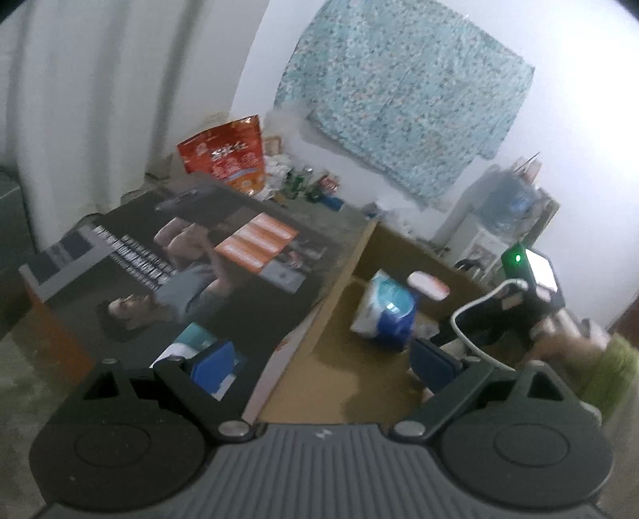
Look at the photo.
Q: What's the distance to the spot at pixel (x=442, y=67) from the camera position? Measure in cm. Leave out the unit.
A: 132.1
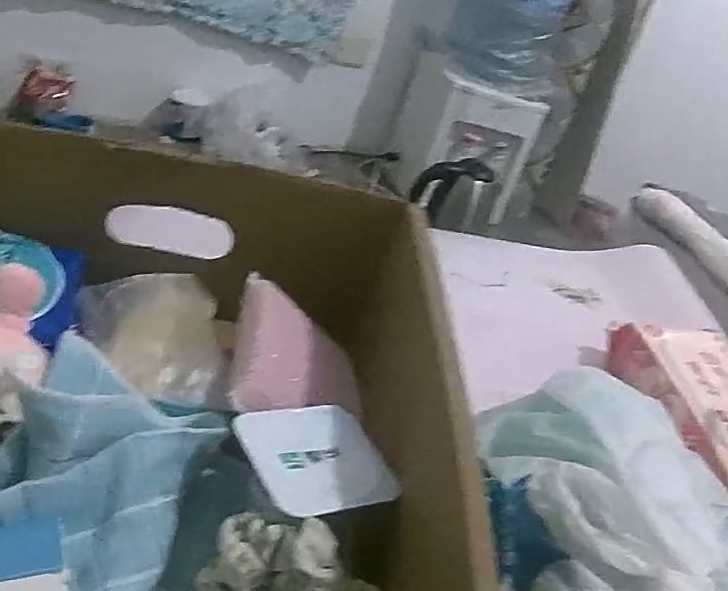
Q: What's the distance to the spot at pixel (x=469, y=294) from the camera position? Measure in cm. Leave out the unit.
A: 63.3
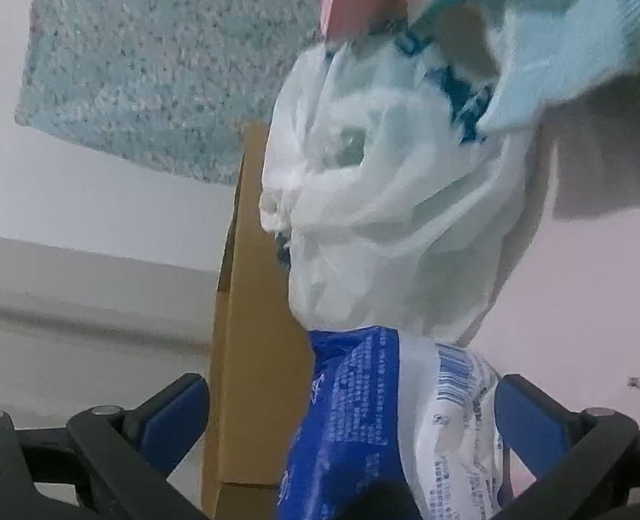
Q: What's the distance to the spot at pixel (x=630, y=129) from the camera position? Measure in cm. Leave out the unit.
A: 16.7
